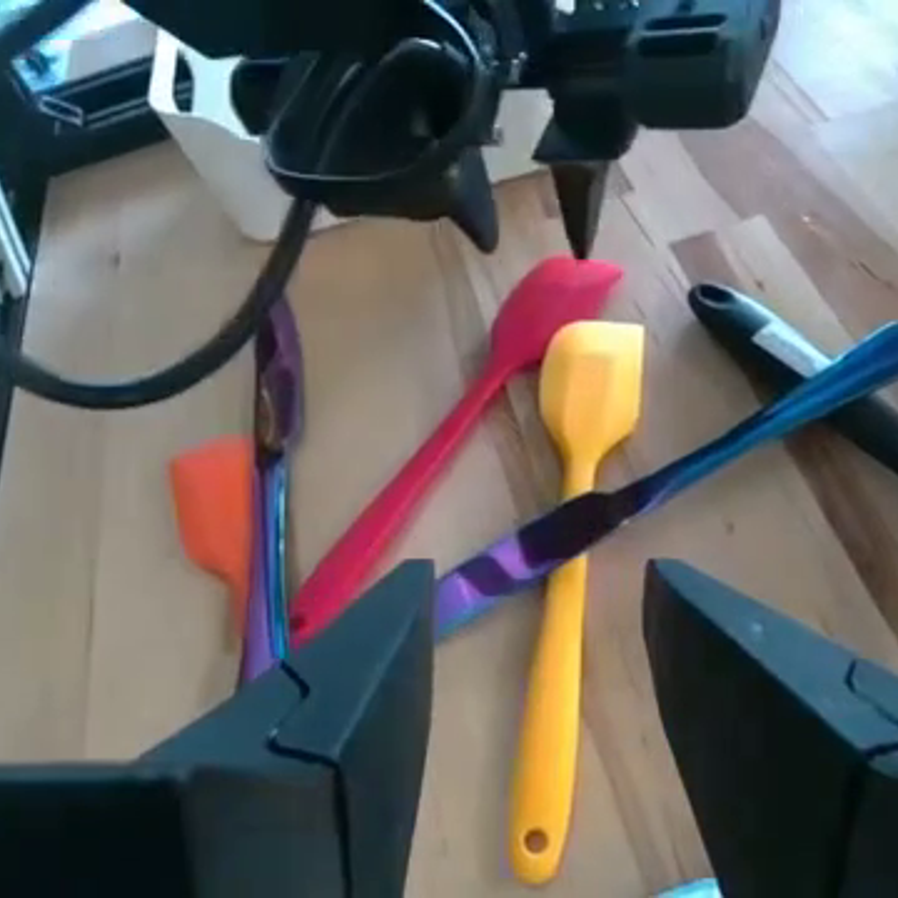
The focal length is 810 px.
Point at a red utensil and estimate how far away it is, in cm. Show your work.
Pixel: (562, 295)
Edge pixels: (292, 607), (589, 261)
Span in the image = sqrt((589 - 292)**2 + (607 - 261)**2) = 456 px
True span ~ 19.1 cm
Distance = focal length * true span / span in the image = 810 * 19.1 / 456 = 33.9 cm
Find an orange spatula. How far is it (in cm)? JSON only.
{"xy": [213, 470], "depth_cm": 32.8}
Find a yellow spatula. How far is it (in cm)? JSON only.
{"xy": [589, 390], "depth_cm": 31.1}
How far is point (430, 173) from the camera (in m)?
0.21
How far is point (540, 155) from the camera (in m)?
0.26
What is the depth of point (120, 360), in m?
0.39
